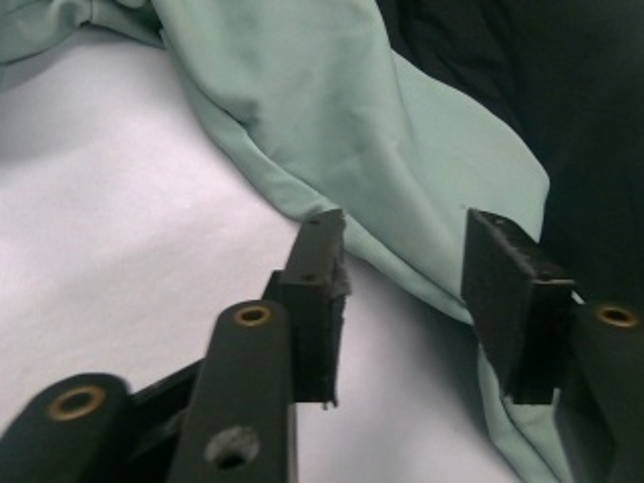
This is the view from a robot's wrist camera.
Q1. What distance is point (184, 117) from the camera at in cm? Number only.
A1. 15.0

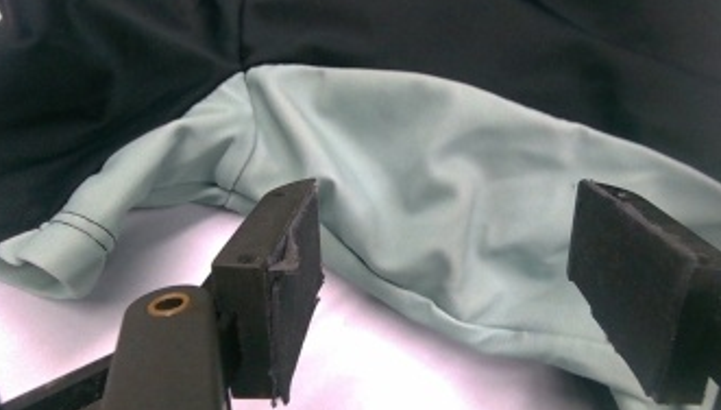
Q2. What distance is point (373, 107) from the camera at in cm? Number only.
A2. 15.1

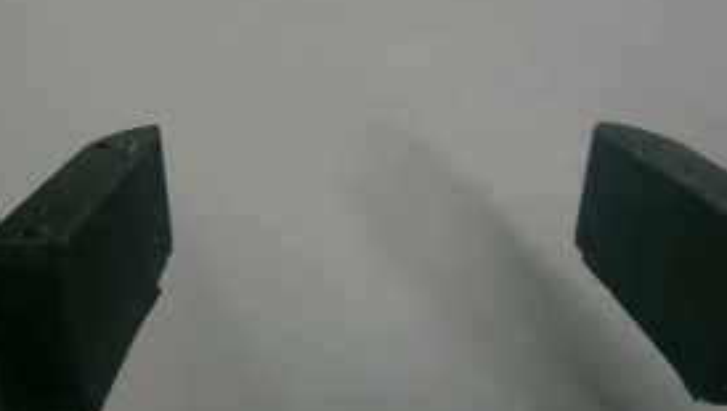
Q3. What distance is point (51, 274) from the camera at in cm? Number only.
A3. 6.6

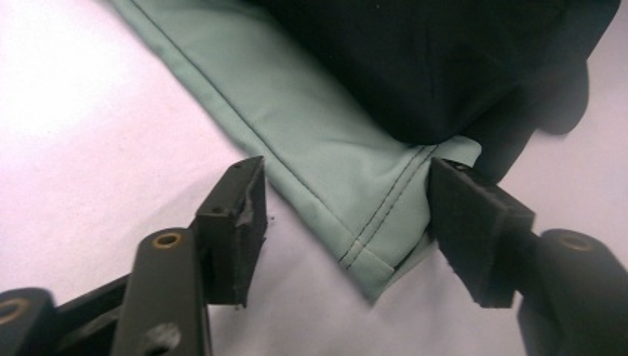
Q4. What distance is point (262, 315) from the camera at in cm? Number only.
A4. 9.8

